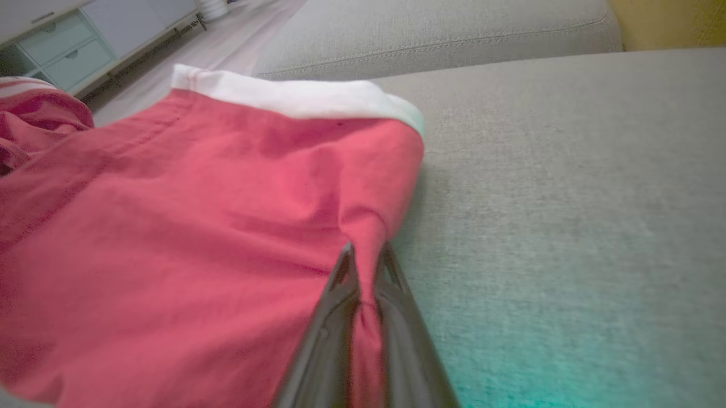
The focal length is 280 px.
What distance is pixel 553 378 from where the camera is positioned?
0.077m

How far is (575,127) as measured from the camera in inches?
5.36

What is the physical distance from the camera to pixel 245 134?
0.148 m

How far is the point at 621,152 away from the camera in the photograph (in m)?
0.119

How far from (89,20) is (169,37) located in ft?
2.619

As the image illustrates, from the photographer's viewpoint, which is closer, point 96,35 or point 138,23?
point 96,35

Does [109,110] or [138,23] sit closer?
[109,110]

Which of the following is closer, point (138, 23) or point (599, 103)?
point (599, 103)

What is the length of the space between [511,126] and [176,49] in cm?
307.3

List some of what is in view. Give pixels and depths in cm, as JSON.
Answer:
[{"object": "grey fabric sofa seat", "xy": [566, 199], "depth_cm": 11.1}]

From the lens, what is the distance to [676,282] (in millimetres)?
83

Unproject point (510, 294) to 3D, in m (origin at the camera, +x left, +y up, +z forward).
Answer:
(-0.049, -0.023, 0.093)

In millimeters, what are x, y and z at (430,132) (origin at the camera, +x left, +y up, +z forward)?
(-38, 54, 160)

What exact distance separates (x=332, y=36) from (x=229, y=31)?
95.48 inches

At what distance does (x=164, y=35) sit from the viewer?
2.127 metres

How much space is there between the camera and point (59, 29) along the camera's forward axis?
4.822 feet

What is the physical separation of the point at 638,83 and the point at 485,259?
0.505ft

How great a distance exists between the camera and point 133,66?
6.887 ft
